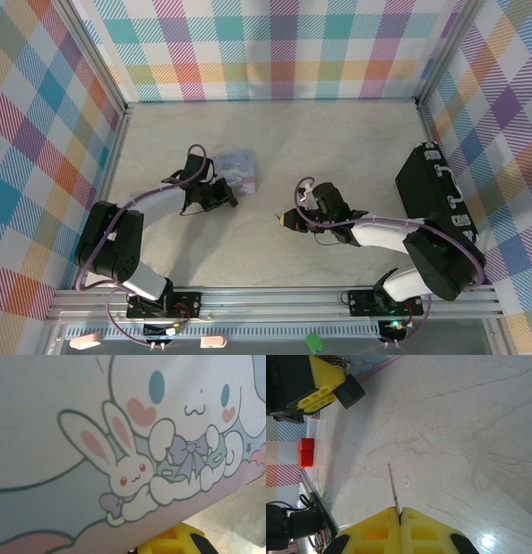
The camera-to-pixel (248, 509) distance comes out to 0.32 m.
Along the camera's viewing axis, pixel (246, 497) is 0.30 m out.
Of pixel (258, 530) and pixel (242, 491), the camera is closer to pixel (242, 491).
